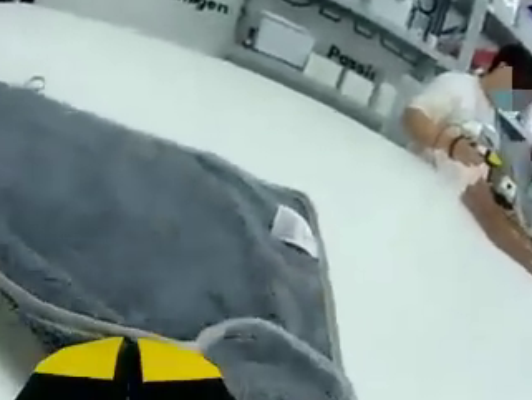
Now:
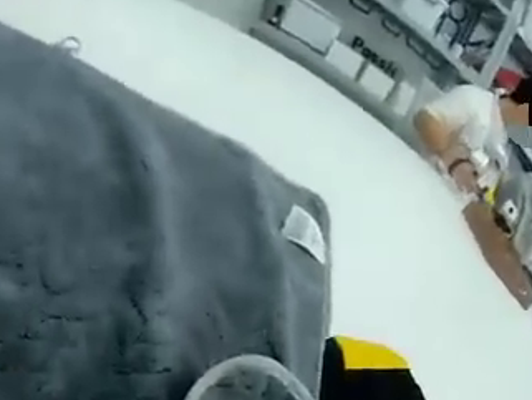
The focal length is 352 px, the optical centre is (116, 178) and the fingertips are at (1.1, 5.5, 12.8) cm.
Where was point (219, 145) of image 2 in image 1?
[194, 158]
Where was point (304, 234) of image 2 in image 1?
[294, 233]
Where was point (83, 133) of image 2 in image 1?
[57, 160]
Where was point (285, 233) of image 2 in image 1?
[275, 234]
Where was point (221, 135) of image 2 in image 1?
[195, 149]
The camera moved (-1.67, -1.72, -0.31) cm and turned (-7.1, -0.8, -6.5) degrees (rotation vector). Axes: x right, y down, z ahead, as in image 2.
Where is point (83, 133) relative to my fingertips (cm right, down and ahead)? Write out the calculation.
In image 1: (57, 160)
Lens distortion: small
Corrected for the turn = (57, 160) rotated by (7.1, 0.8, 6.5) degrees = (66, 110)
Shift in y = 110 - 133 = -23 px
Pixels from centre = 110 - 178 = -68 px
Depth = (focal length · move down - pixels from centre · move ahead) / shift = (352 · (-1.72) - (-68) · (-0.31)) / (-23) = (-605.44 - 21.08) / (-23) = -626.52 / (-23) = 27.2 cm
Right of the camera = (x - centre x) · depth / focal length = (83 - 116) · 27.2 / 352 = -2.6 cm
Down from the camera = (y - centre y) · depth / focal length = (133 - 178) · 27.2 / 352 = -3.5 cm
Offset = (right, down, depth) - fingertips = (-2.6, -3.5, 27.2) - (1.1, 5.5, 12.8) = (-3.7, -9.0, 14.4) cm
Between the fingers? no
